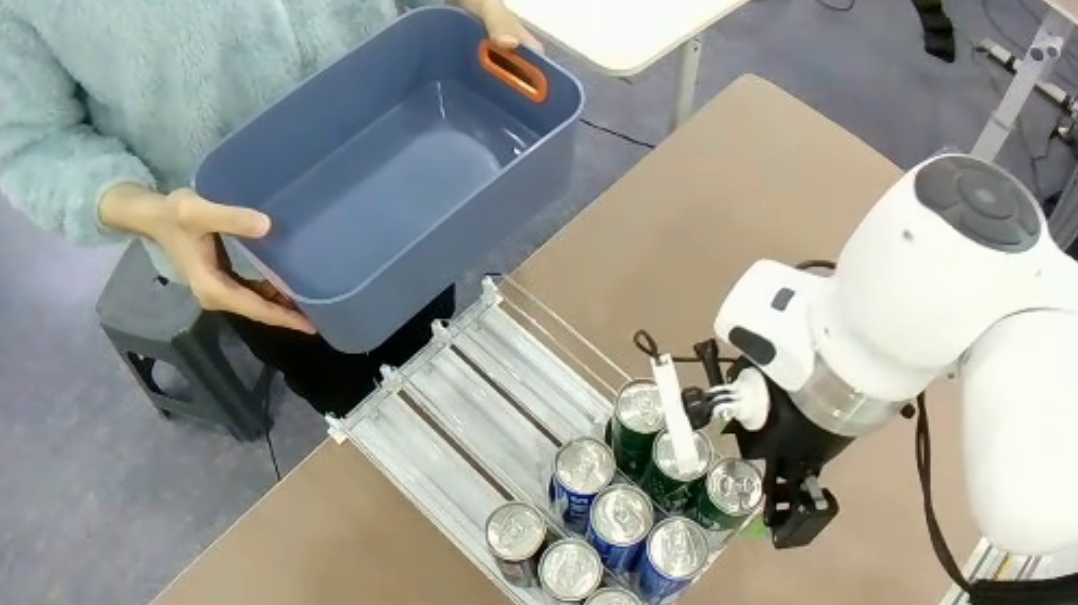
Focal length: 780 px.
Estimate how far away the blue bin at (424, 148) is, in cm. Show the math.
True size ~ 30.0 cm
Opposite edges: (265, 272), (535, 54)
Size in pixels = sqrt((535 - 265)**2 + (272 - 54)**2) = 347 px
Depth = focal length * true size / size in pixels = 780 * 30.0 / 347 = 67.4 cm
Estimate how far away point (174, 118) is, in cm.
63.8
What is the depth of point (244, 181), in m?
0.630
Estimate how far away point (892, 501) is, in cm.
74.3
